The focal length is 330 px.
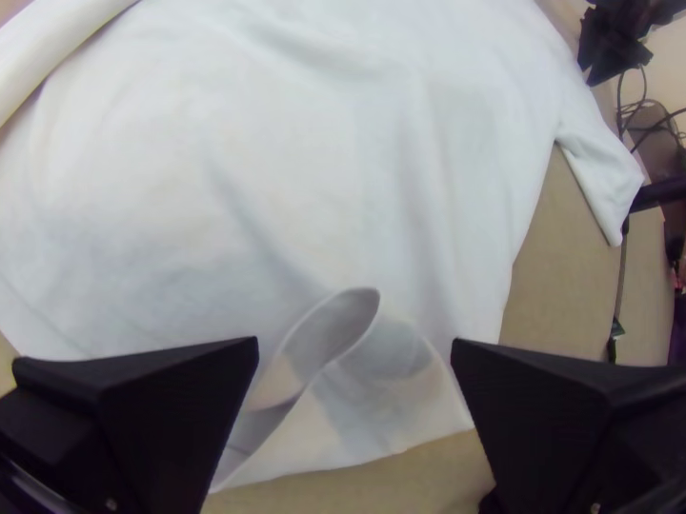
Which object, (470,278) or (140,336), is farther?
(470,278)

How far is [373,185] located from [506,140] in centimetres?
12.1

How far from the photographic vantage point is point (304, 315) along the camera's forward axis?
136mm

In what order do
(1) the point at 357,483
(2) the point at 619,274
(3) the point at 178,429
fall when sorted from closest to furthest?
(3) the point at 178,429 < (1) the point at 357,483 < (2) the point at 619,274

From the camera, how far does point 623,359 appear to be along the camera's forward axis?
10.08 inches

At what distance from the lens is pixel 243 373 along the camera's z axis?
92mm

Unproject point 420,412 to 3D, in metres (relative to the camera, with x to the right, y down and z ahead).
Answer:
(0.034, 0.069, 0.131)

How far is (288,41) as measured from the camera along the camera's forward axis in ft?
0.502

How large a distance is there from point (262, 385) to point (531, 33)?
44.8 cm

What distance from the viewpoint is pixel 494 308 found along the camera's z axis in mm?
155

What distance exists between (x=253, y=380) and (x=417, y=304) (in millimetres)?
84

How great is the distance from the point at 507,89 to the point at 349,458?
281mm

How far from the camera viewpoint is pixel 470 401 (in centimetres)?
9.0

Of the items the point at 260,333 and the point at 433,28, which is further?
the point at 433,28

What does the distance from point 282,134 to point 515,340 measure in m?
0.181

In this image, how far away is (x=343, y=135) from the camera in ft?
0.521

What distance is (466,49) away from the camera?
0.707 feet

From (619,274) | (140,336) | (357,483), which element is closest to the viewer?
(140,336)

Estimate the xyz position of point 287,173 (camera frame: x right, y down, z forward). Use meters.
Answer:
(-0.025, -0.038, 0.145)

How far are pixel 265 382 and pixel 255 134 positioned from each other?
0.110 m

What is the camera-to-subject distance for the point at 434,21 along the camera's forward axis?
0.685 feet

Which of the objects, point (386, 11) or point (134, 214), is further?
point (386, 11)

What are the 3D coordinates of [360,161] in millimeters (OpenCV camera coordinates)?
(9, -48, 160)
